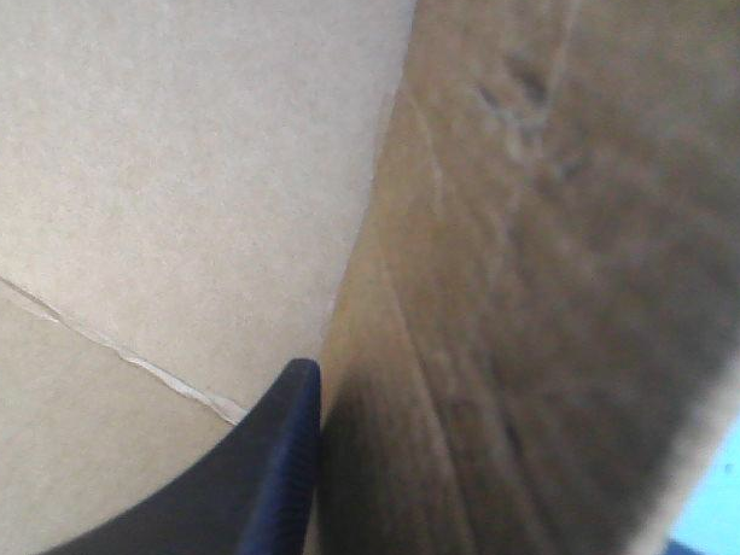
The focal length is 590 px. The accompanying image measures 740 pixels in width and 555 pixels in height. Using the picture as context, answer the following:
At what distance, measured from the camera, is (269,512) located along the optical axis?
0.234 ft

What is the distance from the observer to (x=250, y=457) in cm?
8.3

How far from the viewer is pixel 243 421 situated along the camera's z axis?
3.66 inches

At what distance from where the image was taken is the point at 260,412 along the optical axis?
0.314ft

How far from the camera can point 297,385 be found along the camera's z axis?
0.105 meters

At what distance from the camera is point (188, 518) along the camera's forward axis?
0.223 feet

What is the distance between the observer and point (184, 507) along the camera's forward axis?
71 mm

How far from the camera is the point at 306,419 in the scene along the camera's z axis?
0.326ft
